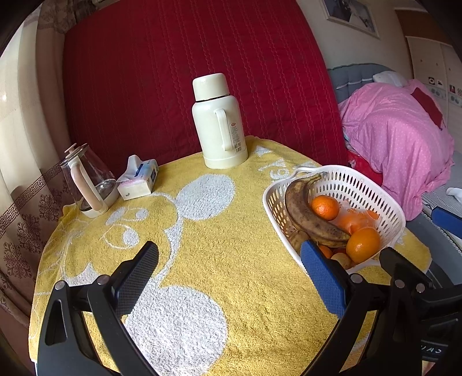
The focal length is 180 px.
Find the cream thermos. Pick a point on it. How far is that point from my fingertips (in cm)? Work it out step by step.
Where the fingertips would meet: at (228, 237), depth ≈ 13.1 cm
Cream thermos: at (219, 124), depth ≈ 37.2 cm
Forward = object depth − fingertip depth = 37.2 − 13.1 = 24.1 cm
Right of the fingertips ≈ -2.1 cm
Down from the fingertips ≈ -18.1 cm
Total distance = √(forward² + right² + down²) = √(24.1² + (-2.1)² + (-18.1)²) = 30.2 cm
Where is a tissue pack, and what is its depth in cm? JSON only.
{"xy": [138, 180], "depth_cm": 41.0}
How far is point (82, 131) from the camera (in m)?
0.773
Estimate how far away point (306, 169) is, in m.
0.259
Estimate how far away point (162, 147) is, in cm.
90.3
